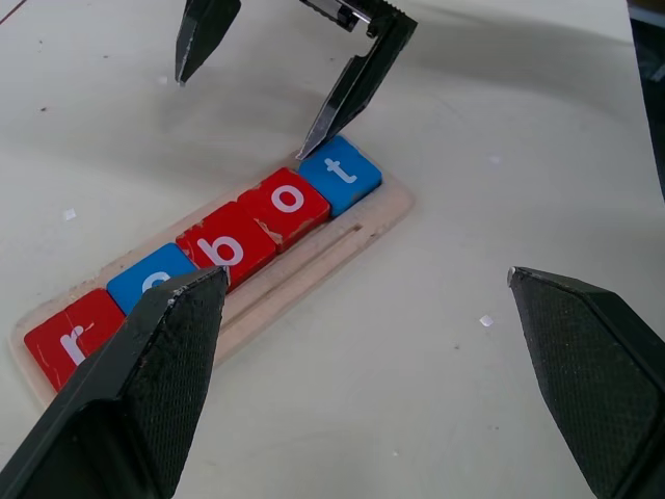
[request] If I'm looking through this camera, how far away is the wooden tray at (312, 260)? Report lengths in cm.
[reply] 18.1 cm.
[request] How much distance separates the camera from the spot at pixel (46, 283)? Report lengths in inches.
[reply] 6.6 in.
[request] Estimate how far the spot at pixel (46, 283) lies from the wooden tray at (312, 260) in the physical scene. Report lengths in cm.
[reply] 11.2 cm.
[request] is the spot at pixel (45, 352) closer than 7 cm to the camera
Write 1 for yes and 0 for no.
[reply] 0
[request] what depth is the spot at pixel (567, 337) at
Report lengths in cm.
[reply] 7.8 cm.
